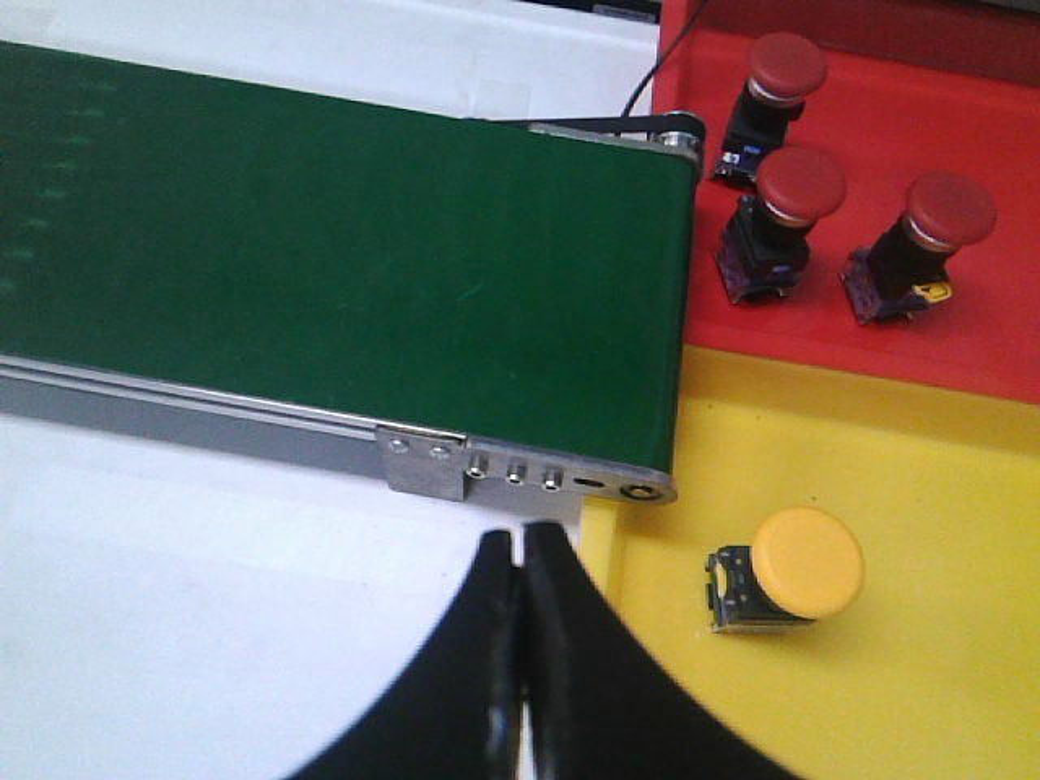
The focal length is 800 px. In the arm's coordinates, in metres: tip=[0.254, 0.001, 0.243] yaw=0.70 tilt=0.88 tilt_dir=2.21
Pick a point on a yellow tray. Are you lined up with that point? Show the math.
Yellow tray: at (915, 683)
Spot straight below the gripper: (493, 743)
Gap right in the image ≈ 0.171 m
Gap up in the image ≈ 0.022 m
Image right, in the arm's axes = (cos(yaw), sin(yaw)) = (cos(0.70), sin(0.70)) = (0.765, 0.644)
Image up, in the arm's axes = (-sin(yaw), cos(yaw)) = (-0.644, 0.765)
Move = gap right × image right + gap up × image up = 0.171 × (0.765, 0.644) + 0.022 × (-0.644, 0.765) = (0.117, 0.127) m
New position = tip + move = (0.254, 0.001) + (0.117, 0.127) = (0.371, 0.128) m
Length of the move = √(0.117² + 0.127²) = 0.173 m
Lined up (within 0.02 m)? 0.173 ≥ 0.02, so no
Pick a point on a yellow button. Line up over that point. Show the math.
Yellow button: at (806, 559)
Spot straight below the gripper: (493, 743)
Gap right in the image ≈ 0.103 m
Gap up in the image ≈ 0.049 m
Image right, in the arm's axes = (cos(yaw), sin(yaw)) = (cos(0.70), sin(0.70)) = (0.765, 0.644)
Image up, in the arm's axes = (-sin(yaw), cos(yaw)) = (-0.644, 0.765)
Move = gap right × image right + gap up × image up = 0.103 × (0.765, 0.644) + 0.049 × (-0.644, 0.765) = (0.047, 0.104) m
New position = tip + move = (0.254, 0.001) + (0.047, 0.104) = (0.301, 0.105) m
Length of the move = √(0.047² + 0.104²) = 0.114 m
Lined up to begin with (within 0.02 m)? 0.114 ≥ 0.02, so no
